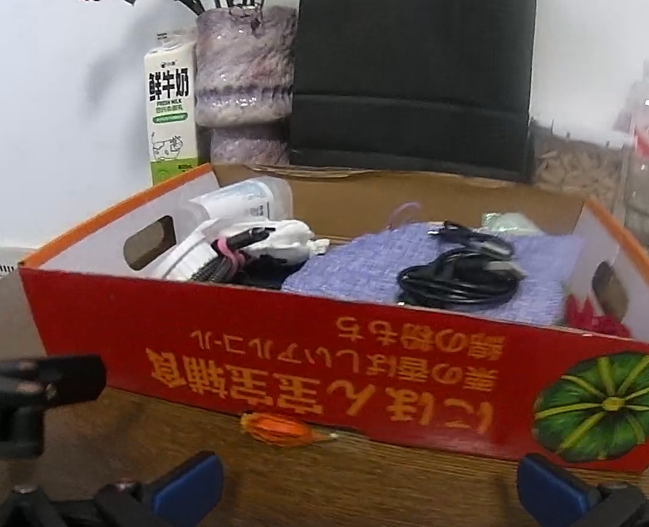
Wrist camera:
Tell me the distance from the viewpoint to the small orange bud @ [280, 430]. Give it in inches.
7.1 inches

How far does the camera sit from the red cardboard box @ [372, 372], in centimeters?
16.6 centimeters

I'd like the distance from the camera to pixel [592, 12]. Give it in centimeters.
42.9 centimeters

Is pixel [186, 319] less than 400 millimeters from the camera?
Yep

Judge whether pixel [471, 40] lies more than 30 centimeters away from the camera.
Yep

